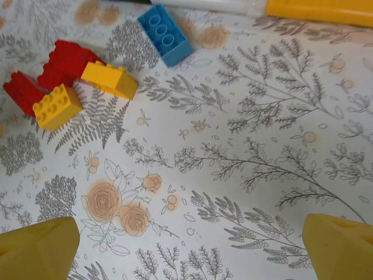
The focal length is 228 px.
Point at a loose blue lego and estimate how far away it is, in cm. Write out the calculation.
Pixel: (164, 34)
Opposite edges: (152, 43), (178, 26)
Size in the image = sqrt((178 - 152)^2 + (43 - 26)^2) = 31 px
Physical size ≈ 3.2 cm
Depth = focal length * physical size / size in the image = 228 * 3.2 / 31 = 23.5 cm
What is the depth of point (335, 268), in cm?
7.6
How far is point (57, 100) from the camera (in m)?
0.25
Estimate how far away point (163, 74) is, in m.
0.24
